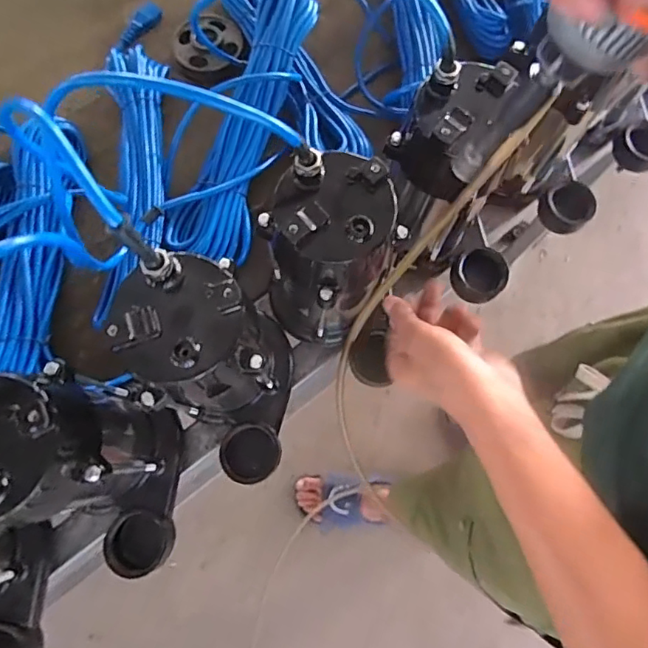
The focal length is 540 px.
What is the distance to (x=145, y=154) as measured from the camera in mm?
582

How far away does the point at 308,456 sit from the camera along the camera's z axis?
1.38 meters

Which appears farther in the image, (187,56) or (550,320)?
(550,320)

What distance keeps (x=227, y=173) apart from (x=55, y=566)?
16.29 inches

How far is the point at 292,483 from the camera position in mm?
1369

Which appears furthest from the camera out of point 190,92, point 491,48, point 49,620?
point 49,620

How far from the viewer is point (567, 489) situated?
1.142 feet

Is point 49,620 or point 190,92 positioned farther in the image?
point 49,620

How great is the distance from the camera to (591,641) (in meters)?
0.32

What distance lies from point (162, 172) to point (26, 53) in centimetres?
29.5

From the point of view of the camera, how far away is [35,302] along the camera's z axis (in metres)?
0.55

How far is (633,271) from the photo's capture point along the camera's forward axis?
1453mm

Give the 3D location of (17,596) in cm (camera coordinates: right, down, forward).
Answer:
(-26.7, 23.5, 50.8)

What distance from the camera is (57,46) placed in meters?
0.68

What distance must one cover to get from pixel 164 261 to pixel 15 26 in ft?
1.91

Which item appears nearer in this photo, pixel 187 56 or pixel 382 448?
pixel 187 56

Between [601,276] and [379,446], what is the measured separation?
778 mm

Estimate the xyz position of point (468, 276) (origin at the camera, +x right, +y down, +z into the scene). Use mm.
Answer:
(151, -51, 556)

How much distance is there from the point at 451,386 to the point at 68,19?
0.69 meters

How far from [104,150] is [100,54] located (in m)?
0.14

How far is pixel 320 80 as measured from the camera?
1.978 feet

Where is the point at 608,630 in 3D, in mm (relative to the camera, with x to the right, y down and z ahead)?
(157, 167, 312)

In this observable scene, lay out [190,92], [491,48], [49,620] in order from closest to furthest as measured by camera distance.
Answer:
[190,92] < [491,48] < [49,620]
